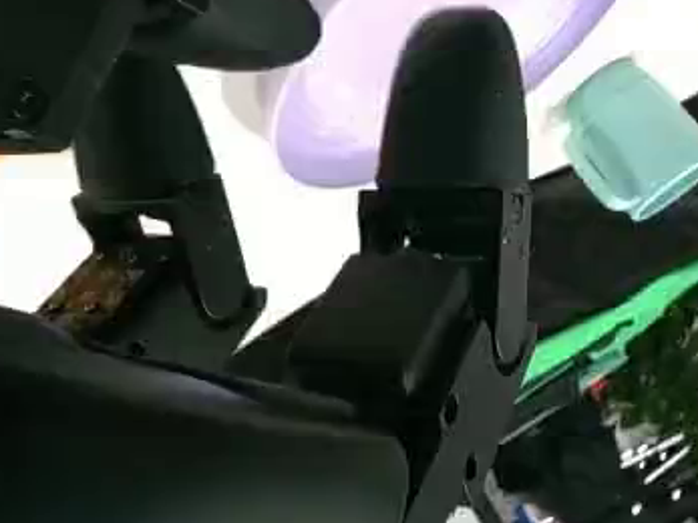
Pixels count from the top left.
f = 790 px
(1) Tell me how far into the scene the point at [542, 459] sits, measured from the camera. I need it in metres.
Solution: Looks like 3.591 m.
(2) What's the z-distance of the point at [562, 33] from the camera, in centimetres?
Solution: 39.8 cm.
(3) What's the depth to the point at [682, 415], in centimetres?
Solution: Roughly 372.1 cm from the viewpoint.
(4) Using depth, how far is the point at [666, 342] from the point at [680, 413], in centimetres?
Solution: Best guess: 34.9 cm.
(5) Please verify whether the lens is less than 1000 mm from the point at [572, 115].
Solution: yes
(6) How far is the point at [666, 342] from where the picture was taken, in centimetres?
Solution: Roughly 376.1 cm from the viewpoint.
